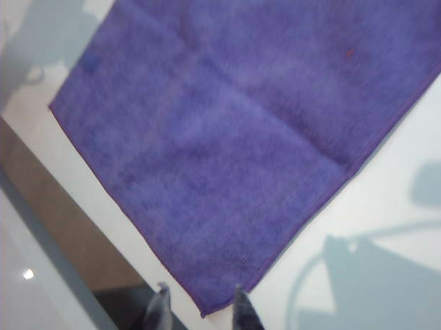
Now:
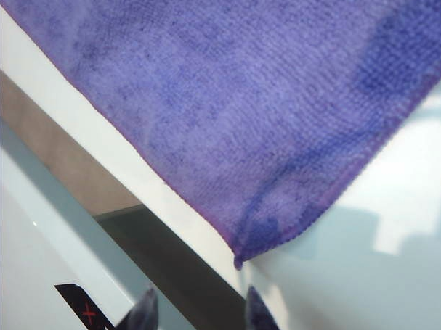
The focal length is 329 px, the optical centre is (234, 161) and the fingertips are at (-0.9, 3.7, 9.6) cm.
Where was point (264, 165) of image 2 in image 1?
[224, 256]
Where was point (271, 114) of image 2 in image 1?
[230, 229]
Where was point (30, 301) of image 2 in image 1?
out of view
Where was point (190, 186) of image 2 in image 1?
[179, 266]
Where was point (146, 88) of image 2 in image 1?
[161, 205]
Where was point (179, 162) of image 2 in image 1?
[174, 251]
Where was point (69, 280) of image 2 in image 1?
out of view
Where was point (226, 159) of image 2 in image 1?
[204, 251]
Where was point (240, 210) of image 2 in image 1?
[207, 283]
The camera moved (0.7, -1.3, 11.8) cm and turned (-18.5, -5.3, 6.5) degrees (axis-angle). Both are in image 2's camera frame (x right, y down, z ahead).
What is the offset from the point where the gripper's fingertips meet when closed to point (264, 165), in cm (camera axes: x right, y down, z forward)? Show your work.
Same point in image 1: (224, 256)
Lens distortion: small
Without the rotation = (224, 256) rotated by (18.5, 5.3, -6.5) degrees = (259, 146)
Parallax in y = 146 - 165 = -19 px
Pixels from centre = 146 - 161 = -15 px
Depth = (focal length * move down - pixels from centre * move ahead) / parallax = (329 * (-1.3) - (-15) * 11.8) / (-19) = (-427.7 - (-177)) / (-19) = -250.7 / (-19) = 13.2 cm
Right of the camera = (x - centre x) * depth / focal length = (264 - 234) * 13.2 / 329 = 1.2 cm
Down from the camera = (y - centre y) * depth / focal length = (165 - 161) * 13.2 / 329 = 0.2 cm
From the fingertips = (right, down, depth) - fingertips = (1.2, 0.2, 13.2) - (-0.9, 3.7, 9.6) = (2.1, -3.5, 3.6) cm
Is that point where the fingertips would close? no
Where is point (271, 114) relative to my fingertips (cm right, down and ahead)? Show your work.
Same point in image 1: (230, 229)
Lens distortion: small
Without the rotation = (230, 229) rotated by (18.5, 5.3, -6.5) degrees = (262, 120)
Parallax in x = 262 - 271 = -9 px, too small to triangulate
Depth by eye ~ 12.0 cm
Right of the camera = (x - centre x) * depth / focal length = (271 - 234) * 12.0 / 329 = 1.3 cm
Down from the camera = (y - centre y) * depth / focal length = (114 - 161) * 12.0 / 329 = -1.7 cm
From the fingertips = (right, down, depth) - fingertips = (1.3, -1.7, 12.0) - (-0.9, 3.7, 9.6) = (2.2, -5.4, 2.4) cm
Is that point where the fingertips would close? no
